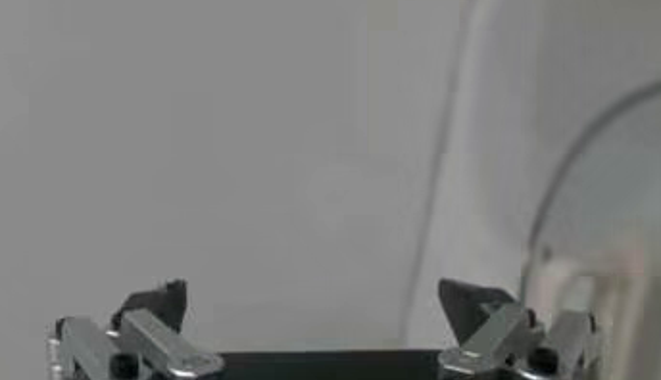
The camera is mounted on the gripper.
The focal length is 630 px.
pixel (227, 125) depth estimate	672 millimeters.
depth of pixel (29, 187)	655 millimeters.
depth of pixel (54, 290)	687 millimeters.
3D distance between pixel (227, 125) and pixel (227, 313)	216 millimeters.
distance between pixel (220, 114) and pixel (120, 285)	222 millimeters.
camera depth of pixel (360, 121)	693 millimeters.
pixel (220, 114) depth from viewpoint	667 millimeters.
3D distance between pixel (54, 290) and pixel (29, 187)	120 millimeters.
